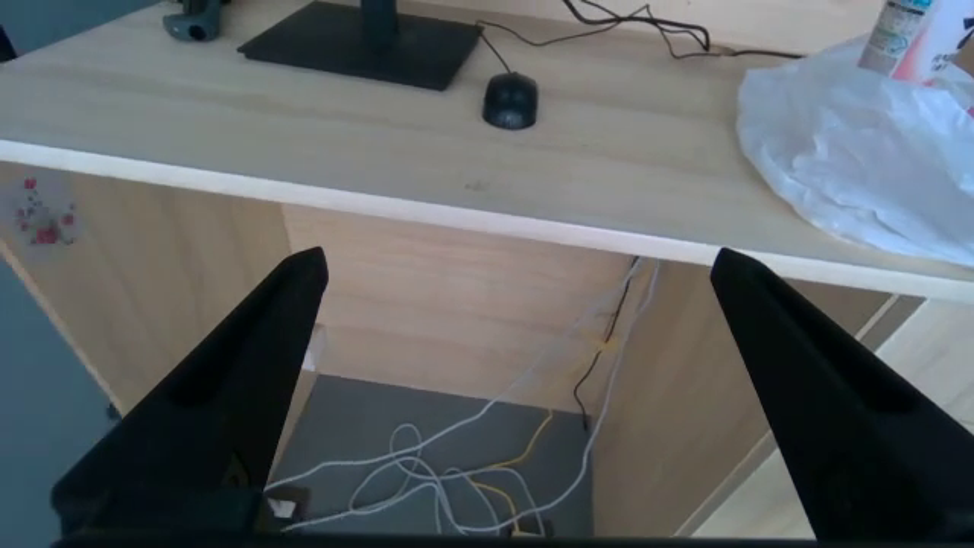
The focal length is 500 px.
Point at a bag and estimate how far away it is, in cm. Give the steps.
Pixel: (857, 137)
Endpoints: (845, 237), (875, 74)
Apparent size = sqrt((875 - 845)**2 + (237 - 74)**2) = 166 px
Actual size ~ 11.5 cm
Depth = focal length * actual size / apparent size = 500 * 11.5 / 166 = 34.6 cm
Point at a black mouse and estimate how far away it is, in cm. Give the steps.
Pixel: (512, 89)
Endpoints: (484, 97), (535, 104)
Apparent size = sqrt((535 - 484)**2 + (104 - 97)**2) = 51 px
Actual size ~ 4.6 cm
Depth = focal length * actual size / apparent size = 500 * 4.6 / 51 = 45.1 cm
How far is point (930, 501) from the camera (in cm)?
6.7
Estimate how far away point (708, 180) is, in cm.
41.4
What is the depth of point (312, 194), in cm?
35.2
